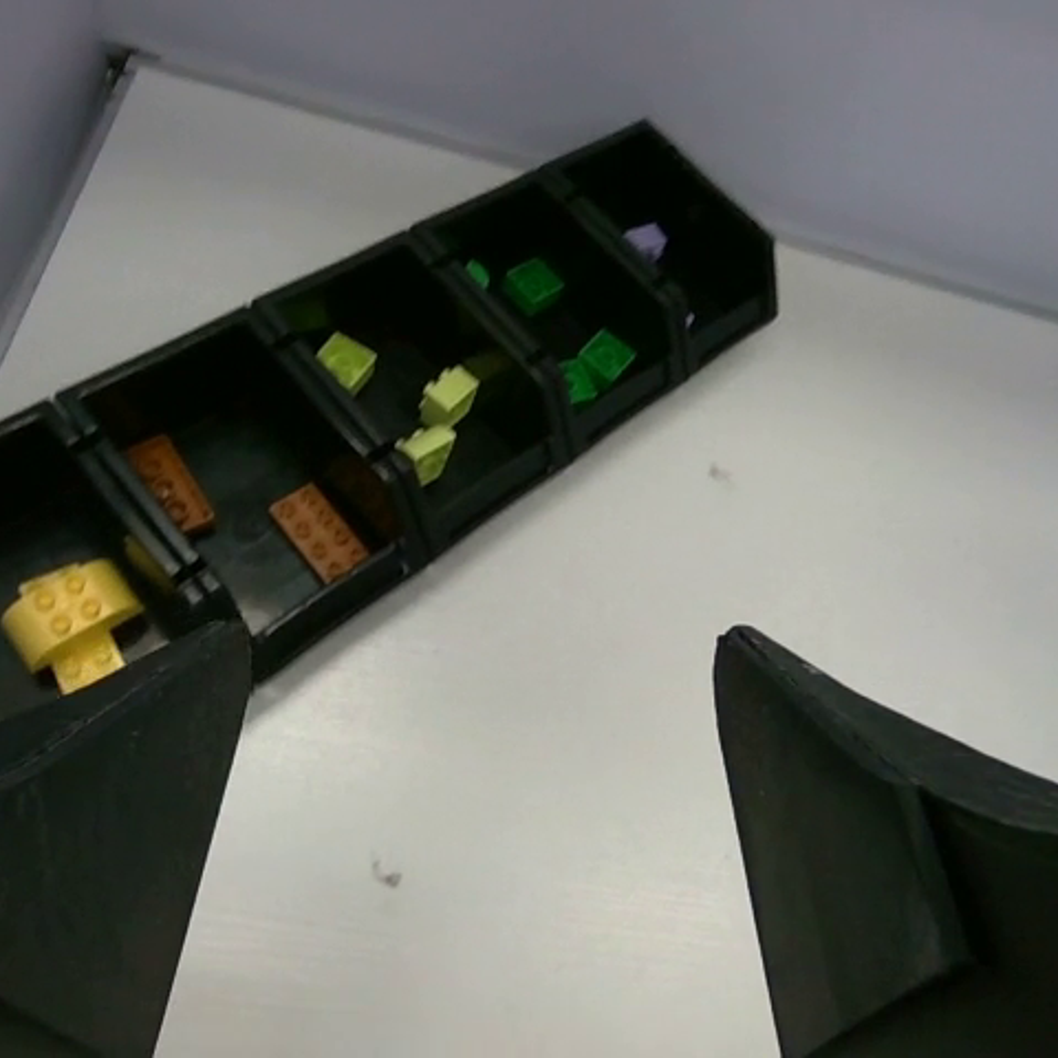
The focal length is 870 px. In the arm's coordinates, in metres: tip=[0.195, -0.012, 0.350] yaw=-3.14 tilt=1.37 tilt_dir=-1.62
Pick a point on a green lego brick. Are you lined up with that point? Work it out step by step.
Green lego brick: at (450, 395)
Where the gripper would land if lowered straight down: (332, 869)
Error right in the image ≈ 0.044 m
Error up in the image ≈ 0.283 m
Image right, in the arm's axes = (cos(yaw), sin(yaw)) = (cos(-3.14), sin(-3.14)) = (-1.000, -0.002)
Image up, in the arm's axes = (-sin(yaw), cos(yaw)) = (0.002, -1.000)
Move = error right × image right + error up × image up = 0.044 × (-1.000, -0.002) + 0.283 × (0.002, -1.000) = (-0.043, -0.283) m
Goal = tip + move = (0.195, -0.012) + (-0.043, -0.283) = (0.152, -0.295) m
Length of the move = √((-0.043)² + (-0.283)²) = 0.286 m
Lined up (within 0.02 m)? 0.286 ≥ 0.02, so no
